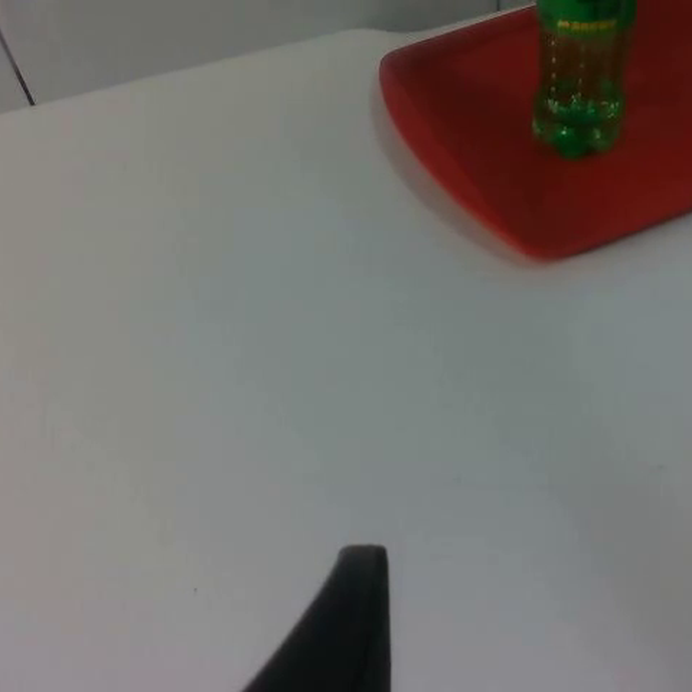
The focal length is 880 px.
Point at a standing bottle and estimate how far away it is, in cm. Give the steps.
Location: (580, 74)
Opposite edges: (541, 76), (623, 80)
Size in pixels = sqrt((623 - 541)**2 + (80 - 76)**2) = 82 px
Real size ~ 5.3 cm
Distance from the camera = focal length * real size / size in pixels = 880 * 5.3 / 82 = 56.9 cm
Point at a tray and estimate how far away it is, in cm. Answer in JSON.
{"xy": [522, 216], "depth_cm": 57.2}
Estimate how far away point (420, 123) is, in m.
0.620
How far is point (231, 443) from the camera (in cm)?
48.5
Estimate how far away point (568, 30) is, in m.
0.539
